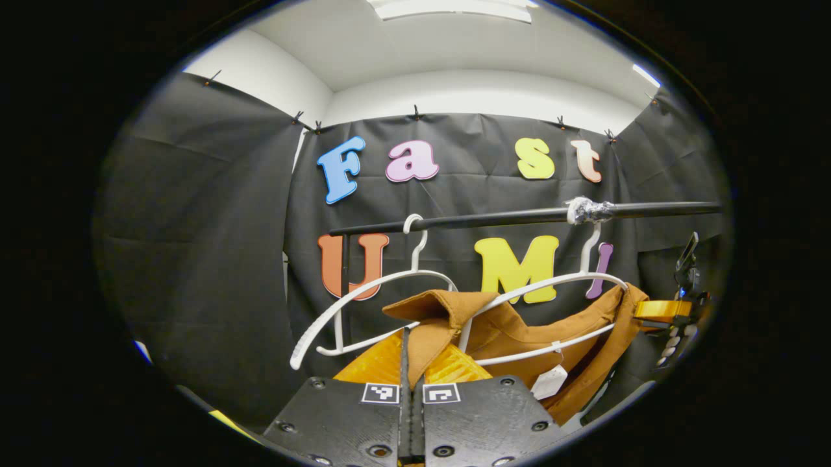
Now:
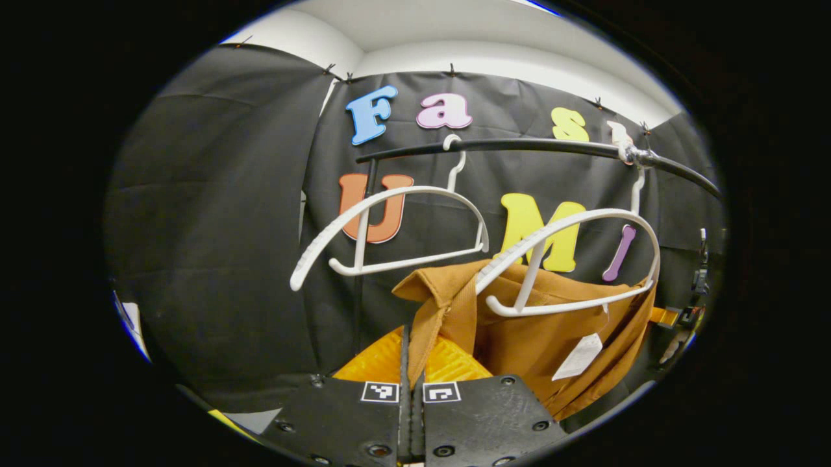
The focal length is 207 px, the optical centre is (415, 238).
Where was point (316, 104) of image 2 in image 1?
[288, 158]
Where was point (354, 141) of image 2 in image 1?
[328, 200]
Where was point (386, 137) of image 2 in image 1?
[358, 194]
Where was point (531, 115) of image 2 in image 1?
[495, 152]
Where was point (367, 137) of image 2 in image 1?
[339, 195]
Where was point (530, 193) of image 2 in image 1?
[502, 236]
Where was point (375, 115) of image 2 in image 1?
[346, 171]
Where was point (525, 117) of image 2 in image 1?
[490, 155]
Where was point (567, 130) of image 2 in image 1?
[532, 162]
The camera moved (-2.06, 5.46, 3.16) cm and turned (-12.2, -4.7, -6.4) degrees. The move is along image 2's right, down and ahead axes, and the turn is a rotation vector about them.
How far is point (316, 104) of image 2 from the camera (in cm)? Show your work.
Match in image 1: (288, 158)
Lens distortion: too large to triangulate
Depth by eye ≈ 65.5 cm
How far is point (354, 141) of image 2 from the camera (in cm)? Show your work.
Match in image 1: (328, 200)
Lens distortion: too large to triangulate
Depth by eye ≈ 71.8 cm
